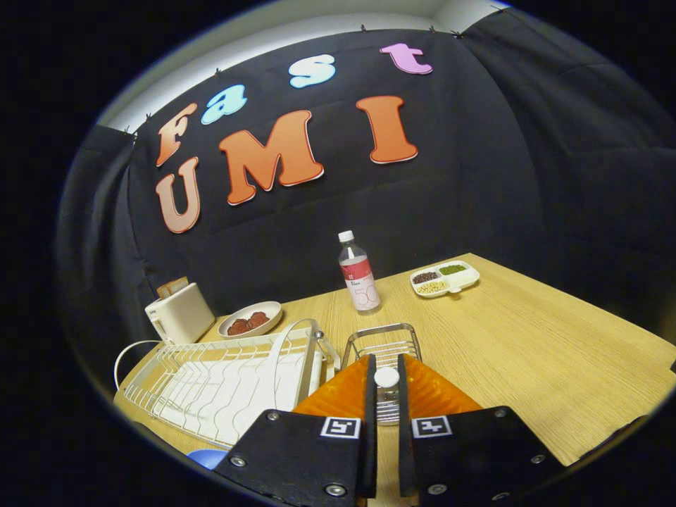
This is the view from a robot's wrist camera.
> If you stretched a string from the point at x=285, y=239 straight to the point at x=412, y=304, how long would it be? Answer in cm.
44.8 cm
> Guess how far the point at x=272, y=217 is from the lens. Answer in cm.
69.5 cm
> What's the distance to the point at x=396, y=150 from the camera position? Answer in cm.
61.8 cm
